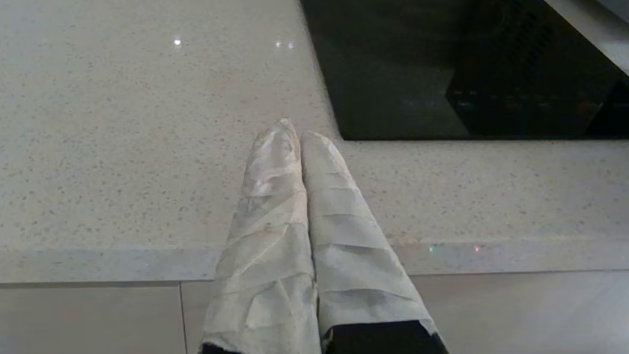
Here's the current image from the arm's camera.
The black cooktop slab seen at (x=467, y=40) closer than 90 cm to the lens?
Yes.

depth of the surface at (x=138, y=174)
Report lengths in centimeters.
33.3

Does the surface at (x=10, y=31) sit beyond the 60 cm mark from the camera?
No.

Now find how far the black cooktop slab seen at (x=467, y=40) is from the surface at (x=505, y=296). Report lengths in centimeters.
27.9

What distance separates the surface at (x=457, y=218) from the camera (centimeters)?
35.2

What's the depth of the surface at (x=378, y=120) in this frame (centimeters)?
41.4

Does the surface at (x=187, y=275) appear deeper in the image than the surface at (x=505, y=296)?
No.

